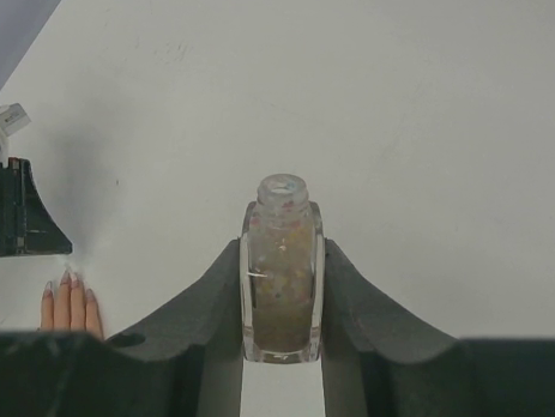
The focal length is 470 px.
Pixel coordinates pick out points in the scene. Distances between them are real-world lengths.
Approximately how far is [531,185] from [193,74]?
42.7cm

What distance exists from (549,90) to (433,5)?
0.17 metres

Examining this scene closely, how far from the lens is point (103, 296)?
566 millimetres

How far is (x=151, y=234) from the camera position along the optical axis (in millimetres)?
571

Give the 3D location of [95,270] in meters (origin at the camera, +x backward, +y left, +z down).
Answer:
(-0.580, 0.224, 0.076)

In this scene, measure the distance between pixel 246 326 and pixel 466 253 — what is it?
39.4 centimetres

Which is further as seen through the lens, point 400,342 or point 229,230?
point 229,230

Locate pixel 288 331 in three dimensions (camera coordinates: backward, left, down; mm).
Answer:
(-118, -3, 31)

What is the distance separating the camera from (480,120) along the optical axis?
19.24 inches

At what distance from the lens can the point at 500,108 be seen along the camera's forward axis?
19.12 inches

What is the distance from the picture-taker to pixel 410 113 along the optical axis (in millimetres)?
514

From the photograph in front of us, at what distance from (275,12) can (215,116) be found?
6.36 inches

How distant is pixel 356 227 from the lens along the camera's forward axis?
499 millimetres

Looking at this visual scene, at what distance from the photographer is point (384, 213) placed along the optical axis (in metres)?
0.49

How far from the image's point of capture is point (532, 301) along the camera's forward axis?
43.2 centimetres

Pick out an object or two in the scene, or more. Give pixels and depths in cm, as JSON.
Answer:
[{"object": "uncapped glitter polish bottle", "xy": [282, 272], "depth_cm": 11.4}]

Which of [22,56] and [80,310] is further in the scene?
[22,56]

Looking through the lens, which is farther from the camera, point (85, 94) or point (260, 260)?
point (85, 94)
